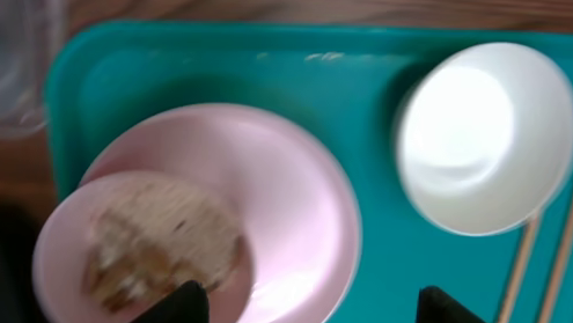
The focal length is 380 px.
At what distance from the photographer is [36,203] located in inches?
10.18

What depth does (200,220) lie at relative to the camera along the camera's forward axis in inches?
9.64

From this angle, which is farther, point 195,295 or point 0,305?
point 0,305

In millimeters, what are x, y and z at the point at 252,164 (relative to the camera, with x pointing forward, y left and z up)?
(256, 22, -2)

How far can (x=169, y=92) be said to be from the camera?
248 mm

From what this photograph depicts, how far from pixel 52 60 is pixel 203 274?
0.160 m

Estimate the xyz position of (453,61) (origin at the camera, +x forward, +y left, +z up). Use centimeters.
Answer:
(24.0, -11.0, 6.5)

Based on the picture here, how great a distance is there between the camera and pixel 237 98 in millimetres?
252

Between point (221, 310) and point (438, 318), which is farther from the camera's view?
point (221, 310)

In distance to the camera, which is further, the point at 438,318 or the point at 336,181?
the point at 336,181

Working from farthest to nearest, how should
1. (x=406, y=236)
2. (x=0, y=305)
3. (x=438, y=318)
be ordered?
(x=406, y=236) → (x=0, y=305) → (x=438, y=318)

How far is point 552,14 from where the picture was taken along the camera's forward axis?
259mm

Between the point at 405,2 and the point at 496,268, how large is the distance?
220 millimetres

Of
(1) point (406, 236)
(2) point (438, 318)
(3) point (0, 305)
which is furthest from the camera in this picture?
(1) point (406, 236)

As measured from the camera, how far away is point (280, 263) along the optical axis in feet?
0.901

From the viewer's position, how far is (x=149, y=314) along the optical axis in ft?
0.245

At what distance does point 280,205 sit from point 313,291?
0.072 meters

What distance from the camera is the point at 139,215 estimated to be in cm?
24.2

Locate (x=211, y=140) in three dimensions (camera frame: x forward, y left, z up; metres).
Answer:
(0.250, 0.048, 0.013)

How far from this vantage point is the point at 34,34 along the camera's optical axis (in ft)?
0.763

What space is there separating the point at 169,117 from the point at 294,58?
0.088 metres

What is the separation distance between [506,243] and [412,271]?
0.268ft

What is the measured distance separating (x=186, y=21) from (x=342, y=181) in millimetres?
142
